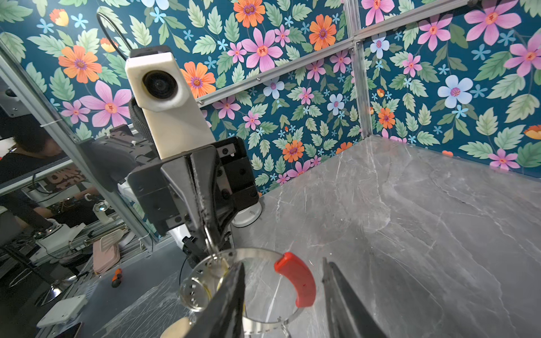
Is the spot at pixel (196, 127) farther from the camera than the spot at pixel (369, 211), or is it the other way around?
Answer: The spot at pixel (369, 211)
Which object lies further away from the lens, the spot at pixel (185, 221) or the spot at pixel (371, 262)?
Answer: The spot at pixel (371, 262)
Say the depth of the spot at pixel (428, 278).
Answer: 34.9 centimeters
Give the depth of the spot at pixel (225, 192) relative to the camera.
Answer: 17.2 centimeters
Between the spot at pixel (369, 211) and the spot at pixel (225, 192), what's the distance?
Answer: 46.2 centimeters
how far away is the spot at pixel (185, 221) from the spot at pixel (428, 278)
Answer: 42.4 centimeters
